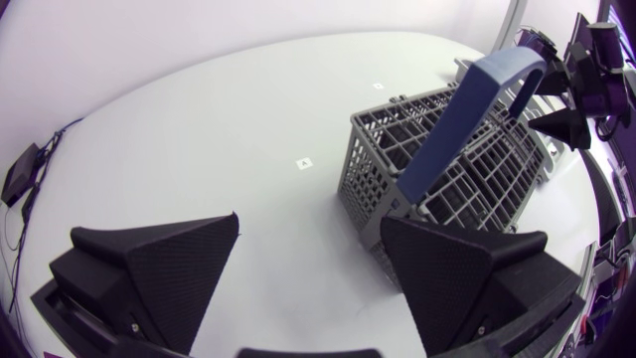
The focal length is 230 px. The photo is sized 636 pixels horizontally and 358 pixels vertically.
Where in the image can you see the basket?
(452, 170)

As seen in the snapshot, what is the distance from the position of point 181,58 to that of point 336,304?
0.568 metres

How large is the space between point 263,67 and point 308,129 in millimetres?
208

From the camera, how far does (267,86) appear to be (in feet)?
1.286

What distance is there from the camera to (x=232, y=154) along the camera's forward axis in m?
0.296

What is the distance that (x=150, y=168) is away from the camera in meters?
0.277

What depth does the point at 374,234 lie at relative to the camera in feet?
0.643

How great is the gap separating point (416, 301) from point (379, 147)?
11.0 centimetres

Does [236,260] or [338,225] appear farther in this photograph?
[338,225]

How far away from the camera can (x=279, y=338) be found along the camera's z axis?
166 mm

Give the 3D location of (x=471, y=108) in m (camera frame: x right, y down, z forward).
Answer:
(0.071, -0.023, 0.078)

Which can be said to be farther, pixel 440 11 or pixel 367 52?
pixel 440 11

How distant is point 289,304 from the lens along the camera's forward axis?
188mm

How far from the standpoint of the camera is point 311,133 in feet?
1.056

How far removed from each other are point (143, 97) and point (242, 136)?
11.59 inches

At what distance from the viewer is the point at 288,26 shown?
507mm

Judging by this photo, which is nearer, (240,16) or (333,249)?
(333,249)

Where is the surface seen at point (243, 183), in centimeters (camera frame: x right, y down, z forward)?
(-8.0, 2.6, 27.0)
